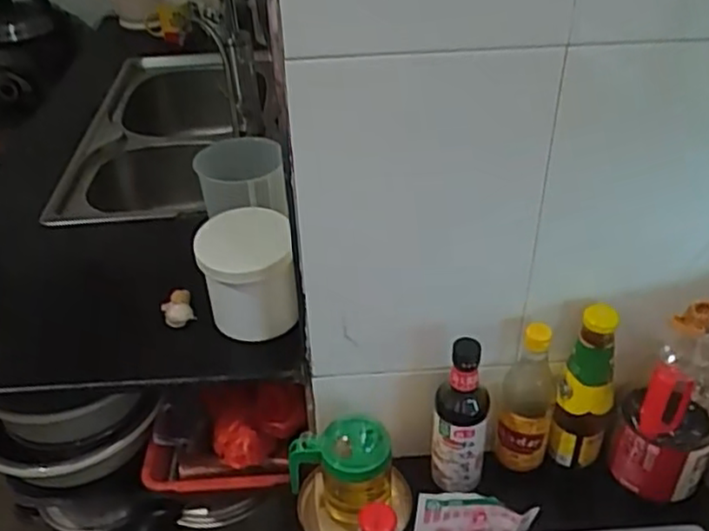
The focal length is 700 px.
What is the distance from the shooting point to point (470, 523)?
2.453 ft

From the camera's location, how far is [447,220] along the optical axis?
1054 millimetres

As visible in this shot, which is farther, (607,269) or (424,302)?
(424,302)

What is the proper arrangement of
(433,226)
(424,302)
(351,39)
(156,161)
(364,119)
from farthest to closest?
(156,161), (424,302), (433,226), (364,119), (351,39)

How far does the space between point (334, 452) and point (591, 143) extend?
49.3cm

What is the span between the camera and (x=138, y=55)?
6.592ft

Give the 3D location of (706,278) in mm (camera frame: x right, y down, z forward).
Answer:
(413, 16, 818)

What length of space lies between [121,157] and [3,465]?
69.6 cm

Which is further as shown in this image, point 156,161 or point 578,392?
point 156,161

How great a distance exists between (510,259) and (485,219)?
103 millimetres

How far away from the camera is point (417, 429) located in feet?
3.157

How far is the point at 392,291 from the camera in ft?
4.143

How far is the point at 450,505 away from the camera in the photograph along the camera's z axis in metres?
0.730

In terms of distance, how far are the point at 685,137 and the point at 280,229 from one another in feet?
1.627

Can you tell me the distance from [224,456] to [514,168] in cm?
56.9

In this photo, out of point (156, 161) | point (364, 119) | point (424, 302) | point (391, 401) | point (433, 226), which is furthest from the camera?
point (156, 161)

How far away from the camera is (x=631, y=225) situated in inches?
37.96

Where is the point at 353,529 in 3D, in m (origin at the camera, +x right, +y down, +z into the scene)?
(-0.002, 0.337, 0.889)

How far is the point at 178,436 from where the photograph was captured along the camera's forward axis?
1.122m

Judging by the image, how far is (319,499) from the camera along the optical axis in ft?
3.058

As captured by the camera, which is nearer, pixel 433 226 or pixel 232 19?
pixel 433 226

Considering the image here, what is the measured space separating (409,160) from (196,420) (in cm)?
54.7

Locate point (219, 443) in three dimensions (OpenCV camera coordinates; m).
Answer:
(-0.193, 0.255, 0.997)
